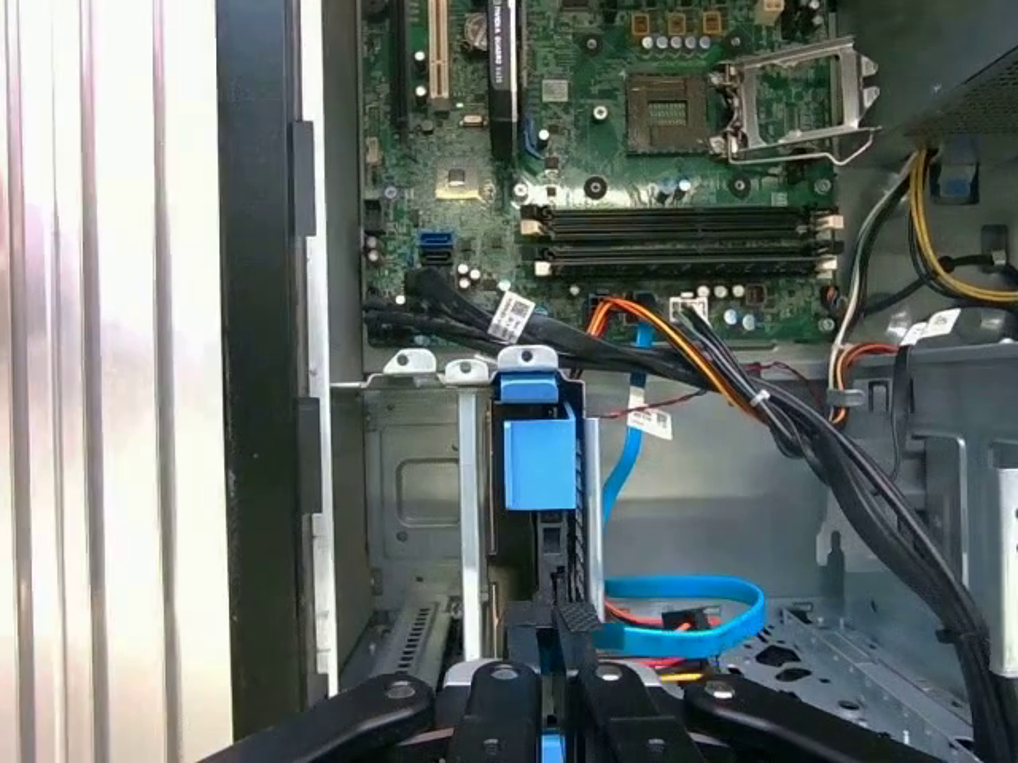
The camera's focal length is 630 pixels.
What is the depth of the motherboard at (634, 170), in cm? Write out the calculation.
Real span: about 24.3 cm
Edges: (363, 170), (834, 170)
Span in pixels = 834 - 363 = 471 px
Depth = focal length * real span / span in pixels = 630 * 24.3 / 471 = 32.5 cm
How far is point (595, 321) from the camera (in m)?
0.286
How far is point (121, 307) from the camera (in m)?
0.341
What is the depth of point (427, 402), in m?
0.337
